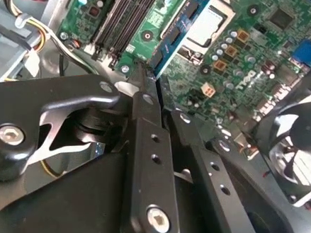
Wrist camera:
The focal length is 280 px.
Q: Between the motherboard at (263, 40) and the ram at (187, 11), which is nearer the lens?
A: the ram
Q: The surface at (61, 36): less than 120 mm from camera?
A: no
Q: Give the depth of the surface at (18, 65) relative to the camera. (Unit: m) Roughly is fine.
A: 0.21 m
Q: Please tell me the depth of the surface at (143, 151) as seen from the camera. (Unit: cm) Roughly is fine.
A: 9 cm
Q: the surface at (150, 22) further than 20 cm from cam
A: yes
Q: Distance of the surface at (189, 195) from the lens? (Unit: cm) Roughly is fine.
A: 9 cm
